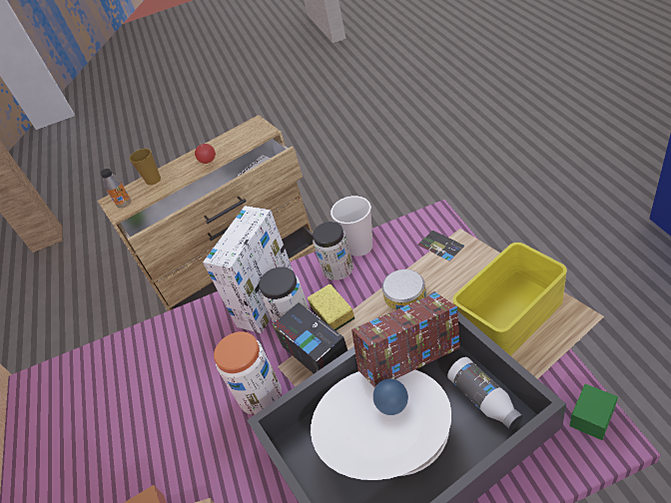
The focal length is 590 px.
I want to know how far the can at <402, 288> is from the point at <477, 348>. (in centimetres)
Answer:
approximately 20.0 centimeters
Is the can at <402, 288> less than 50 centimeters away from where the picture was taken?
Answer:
no
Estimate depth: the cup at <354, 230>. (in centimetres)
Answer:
approximately 120.6 centimeters
